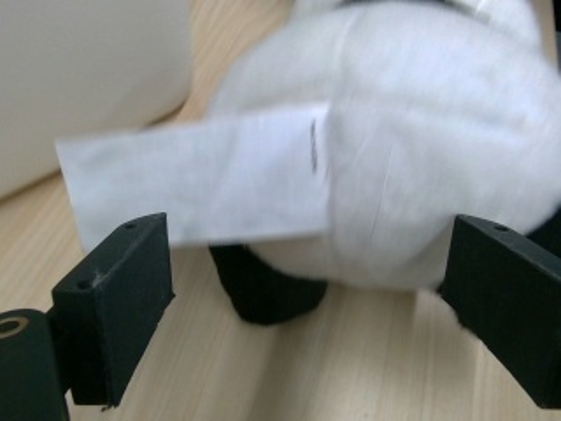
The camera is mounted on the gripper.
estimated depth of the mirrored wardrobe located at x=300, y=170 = No mirrored wardrobe in view.
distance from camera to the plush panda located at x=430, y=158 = 12 cm.
